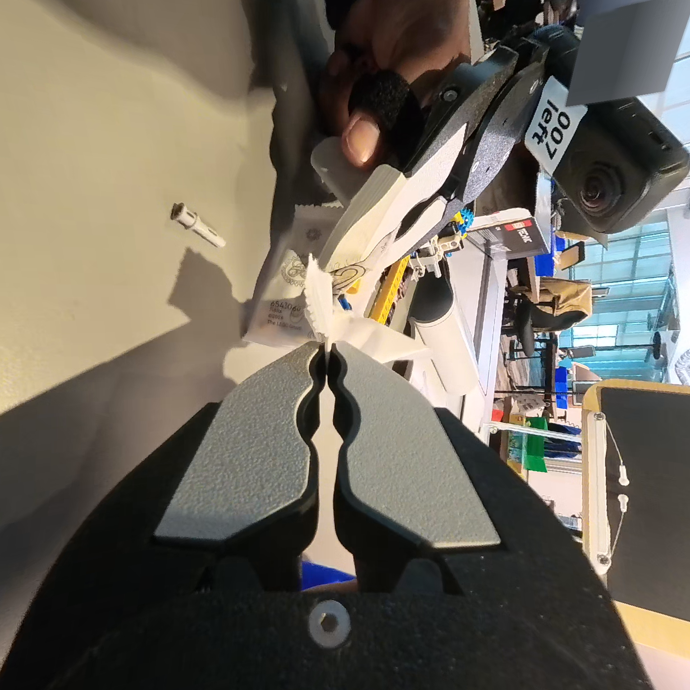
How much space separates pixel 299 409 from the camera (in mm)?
94

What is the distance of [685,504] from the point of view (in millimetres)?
466

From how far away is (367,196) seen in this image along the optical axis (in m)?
0.17

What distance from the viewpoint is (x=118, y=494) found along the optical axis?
67 mm

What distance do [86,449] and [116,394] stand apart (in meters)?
0.02

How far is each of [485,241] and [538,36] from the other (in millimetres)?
386

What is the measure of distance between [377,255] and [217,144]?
3.58 inches

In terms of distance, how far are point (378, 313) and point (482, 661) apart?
8.74 inches

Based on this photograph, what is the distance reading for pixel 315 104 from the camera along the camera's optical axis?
24.2 centimetres

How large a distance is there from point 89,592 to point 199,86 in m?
0.19

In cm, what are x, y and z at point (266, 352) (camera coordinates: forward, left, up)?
(19.1, 4.3, -0.5)

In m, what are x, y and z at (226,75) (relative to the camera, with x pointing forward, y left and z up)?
(0.179, 0.057, 0.126)

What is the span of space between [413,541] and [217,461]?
0.04 metres

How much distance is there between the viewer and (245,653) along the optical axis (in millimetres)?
43

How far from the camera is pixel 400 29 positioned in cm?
20.2

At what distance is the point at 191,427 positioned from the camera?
0.08 meters

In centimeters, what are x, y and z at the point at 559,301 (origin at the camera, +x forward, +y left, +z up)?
(386.2, -216.2, 41.1)

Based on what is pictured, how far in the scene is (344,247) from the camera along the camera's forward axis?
180 mm
